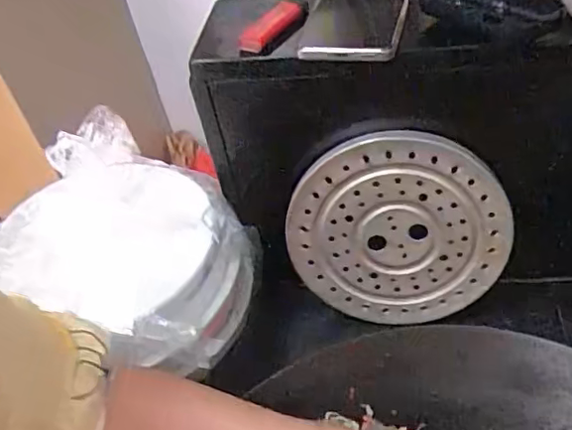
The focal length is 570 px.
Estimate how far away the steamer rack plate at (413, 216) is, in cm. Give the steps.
Endpoints: (285, 227), (514, 227)
Actual span ≈ 21.6 cm
Span in the image = 514 − 285 = 229 px
Distance from the camera = focal length × actual span ÷ span in the image = 570 × 21.6 ÷ 229 = 53.8 cm
